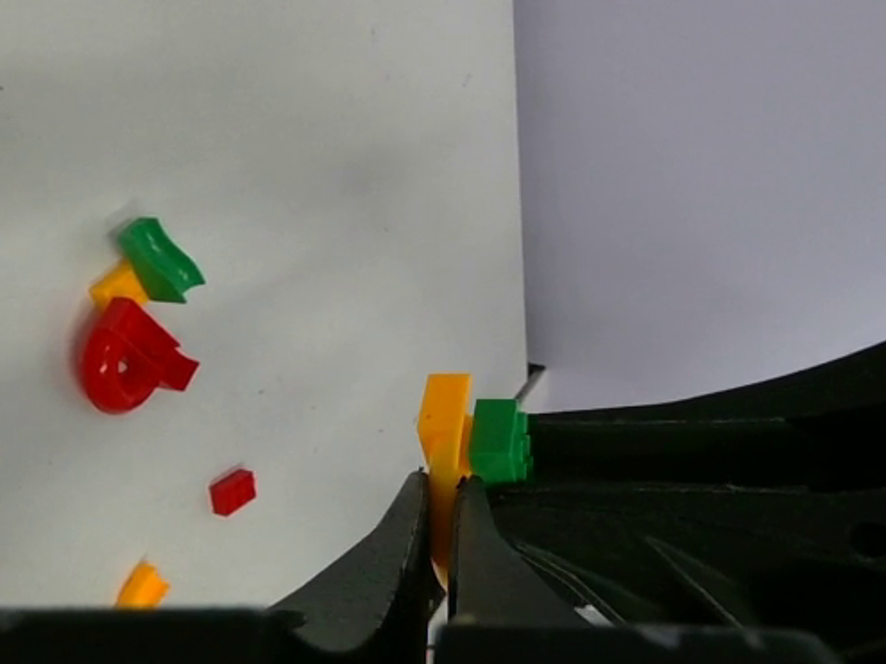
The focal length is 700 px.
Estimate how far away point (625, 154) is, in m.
0.715
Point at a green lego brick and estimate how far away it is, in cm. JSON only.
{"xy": [498, 444], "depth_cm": 14.8}
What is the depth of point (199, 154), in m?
0.326
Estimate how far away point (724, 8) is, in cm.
62.6
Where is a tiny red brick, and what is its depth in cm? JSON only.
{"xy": [235, 489], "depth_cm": 36.5}
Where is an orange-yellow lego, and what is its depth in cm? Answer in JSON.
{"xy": [446, 421], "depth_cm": 14.5}
